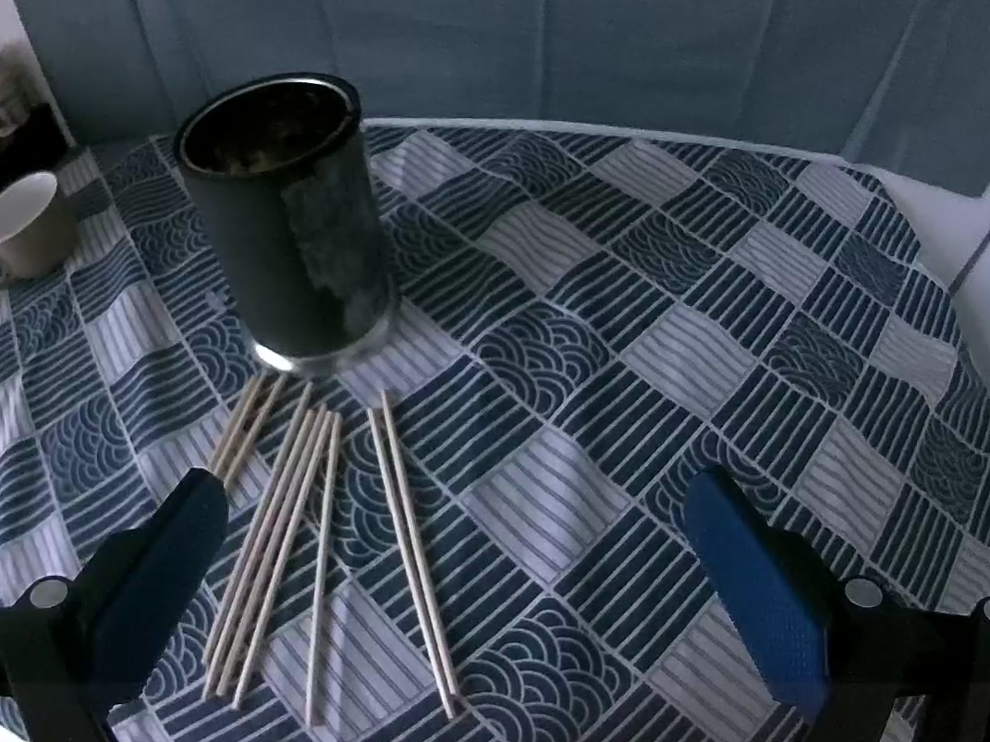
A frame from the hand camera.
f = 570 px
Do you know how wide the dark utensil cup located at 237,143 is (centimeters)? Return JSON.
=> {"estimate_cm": 9.6}
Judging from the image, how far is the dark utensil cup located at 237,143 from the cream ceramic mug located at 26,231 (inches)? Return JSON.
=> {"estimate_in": 10.1}
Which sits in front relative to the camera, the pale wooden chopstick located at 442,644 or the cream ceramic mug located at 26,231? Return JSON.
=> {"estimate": "pale wooden chopstick"}
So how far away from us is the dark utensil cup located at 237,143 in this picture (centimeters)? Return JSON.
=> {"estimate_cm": 32.6}
